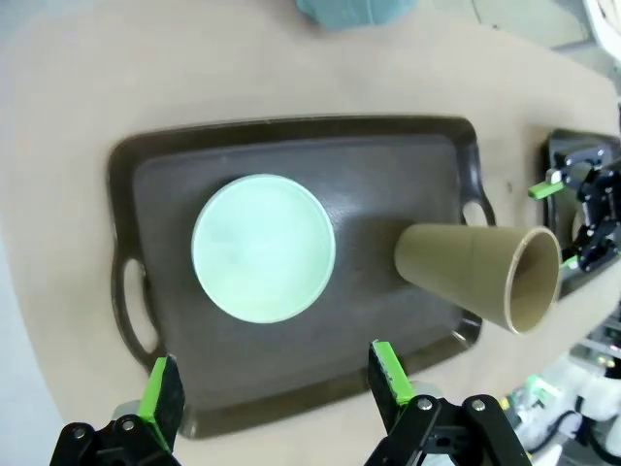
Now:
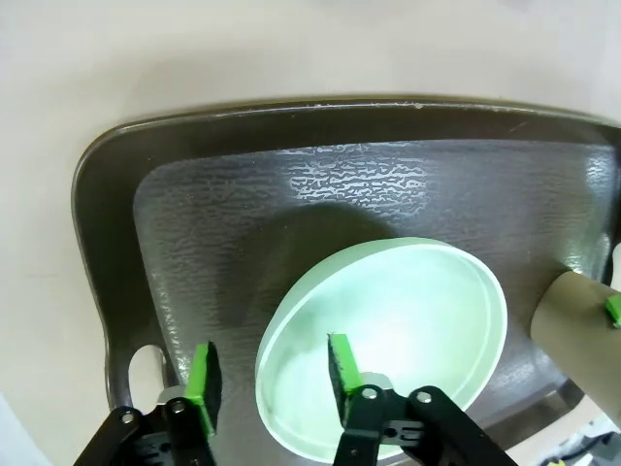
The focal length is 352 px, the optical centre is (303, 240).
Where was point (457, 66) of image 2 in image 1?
[301, 102]
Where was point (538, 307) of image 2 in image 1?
[393, 249]
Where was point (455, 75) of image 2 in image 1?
[300, 107]
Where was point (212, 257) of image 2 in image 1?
[173, 208]
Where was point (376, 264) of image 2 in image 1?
[259, 205]
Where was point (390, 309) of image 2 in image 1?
[271, 233]
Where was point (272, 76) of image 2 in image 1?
[202, 116]
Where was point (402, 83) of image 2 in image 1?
[268, 115]
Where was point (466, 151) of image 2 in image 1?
[309, 147]
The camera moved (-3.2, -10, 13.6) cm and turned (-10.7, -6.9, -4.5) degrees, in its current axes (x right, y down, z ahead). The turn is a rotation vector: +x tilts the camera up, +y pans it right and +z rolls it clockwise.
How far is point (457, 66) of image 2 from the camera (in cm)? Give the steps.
In image 1: (301, 102)
Lens distortion: too large to triangulate
Estimated depth ≈ 15.6 cm
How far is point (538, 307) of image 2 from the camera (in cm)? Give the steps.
In image 1: (393, 249)
Lens distortion: too large to triangulate
Estimated depth ≈ 22.0 cm
